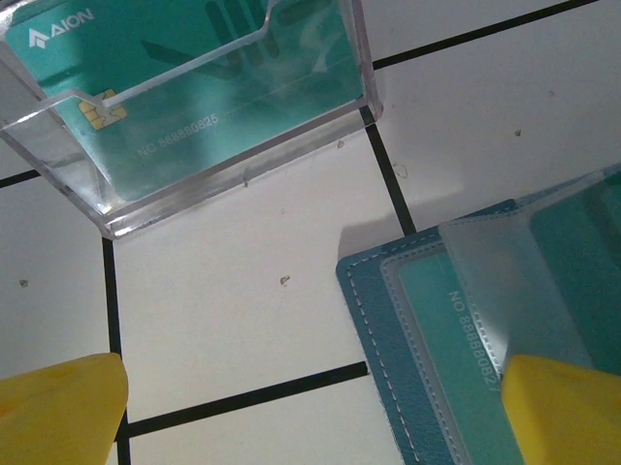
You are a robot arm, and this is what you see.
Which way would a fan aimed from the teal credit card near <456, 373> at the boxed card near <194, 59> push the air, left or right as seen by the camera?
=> left
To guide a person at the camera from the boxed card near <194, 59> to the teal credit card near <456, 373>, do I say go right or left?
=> right
